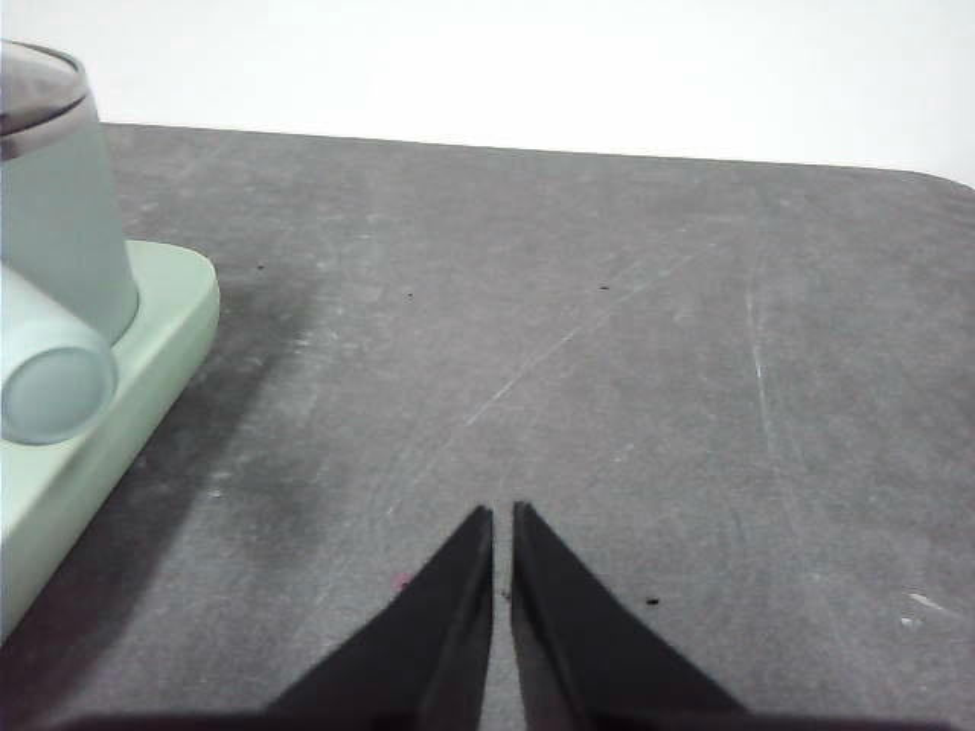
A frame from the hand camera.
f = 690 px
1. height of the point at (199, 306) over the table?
5.2 cm
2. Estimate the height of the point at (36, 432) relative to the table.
10.1 cm
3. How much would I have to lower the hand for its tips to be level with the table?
11.6 cm
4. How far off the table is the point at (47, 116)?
14.2 cm
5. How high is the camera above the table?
21.0 cm
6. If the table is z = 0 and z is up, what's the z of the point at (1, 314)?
12.3 cm
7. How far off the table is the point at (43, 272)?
9.8 cm
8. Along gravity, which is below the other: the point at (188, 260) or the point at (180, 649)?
The point at (180, 649)
